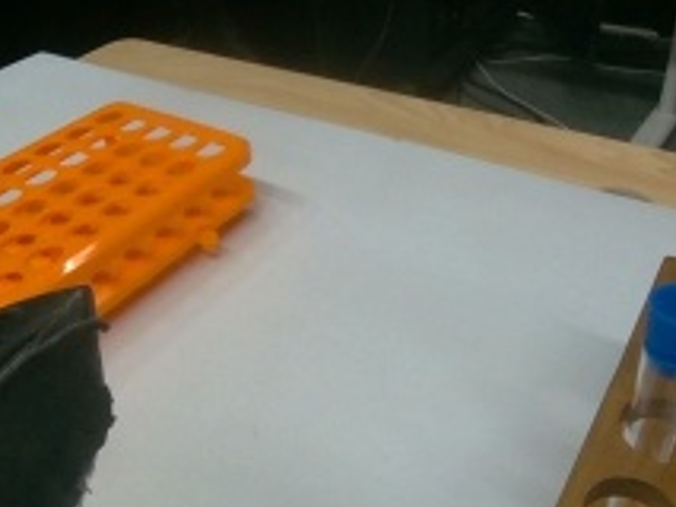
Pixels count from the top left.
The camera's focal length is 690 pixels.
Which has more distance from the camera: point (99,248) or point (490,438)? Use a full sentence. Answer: Measured from the camera, the farther of point (490,438) and point (99,248) is point (99,248).
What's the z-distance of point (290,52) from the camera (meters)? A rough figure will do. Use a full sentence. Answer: The estimated depth of point (290,52) from the camera is 1.7 m.
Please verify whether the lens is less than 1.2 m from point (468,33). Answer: no
